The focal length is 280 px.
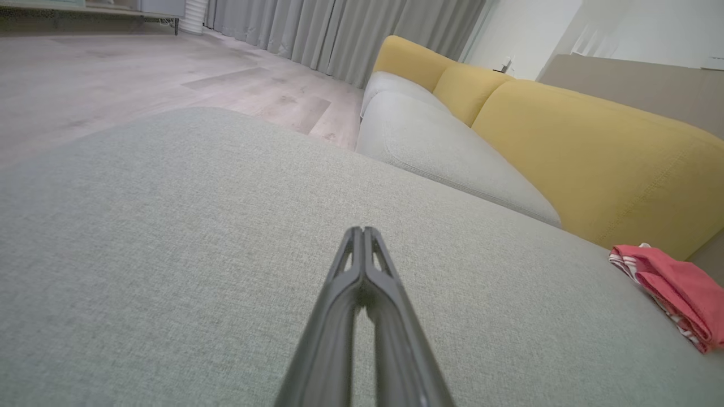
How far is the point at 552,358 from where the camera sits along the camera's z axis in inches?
8.89

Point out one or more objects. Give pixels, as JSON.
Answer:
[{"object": "garment", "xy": [672, 288]}]

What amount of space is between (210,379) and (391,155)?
1.959 ft

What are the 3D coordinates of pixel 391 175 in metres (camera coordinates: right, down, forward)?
(0.046, -0.062, 0.424)

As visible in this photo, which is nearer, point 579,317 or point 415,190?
point 579,317

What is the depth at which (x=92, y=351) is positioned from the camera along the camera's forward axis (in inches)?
5.16

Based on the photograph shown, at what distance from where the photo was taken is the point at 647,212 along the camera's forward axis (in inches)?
24.77

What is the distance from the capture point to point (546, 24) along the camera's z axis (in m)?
1.720

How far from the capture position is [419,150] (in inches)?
27.42

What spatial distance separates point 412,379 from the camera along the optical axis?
0.175 feet

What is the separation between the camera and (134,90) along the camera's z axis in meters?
1.207

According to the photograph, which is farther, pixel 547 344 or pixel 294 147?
pixel 294 147

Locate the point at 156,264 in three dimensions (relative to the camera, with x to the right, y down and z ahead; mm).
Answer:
(-133, 32, 175)

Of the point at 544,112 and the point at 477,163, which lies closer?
the point at 477,163

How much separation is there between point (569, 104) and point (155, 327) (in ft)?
4.087

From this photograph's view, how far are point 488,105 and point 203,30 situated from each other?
3.084 m

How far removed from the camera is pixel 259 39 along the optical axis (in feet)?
10.543

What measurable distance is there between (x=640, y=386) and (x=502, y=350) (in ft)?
0.501
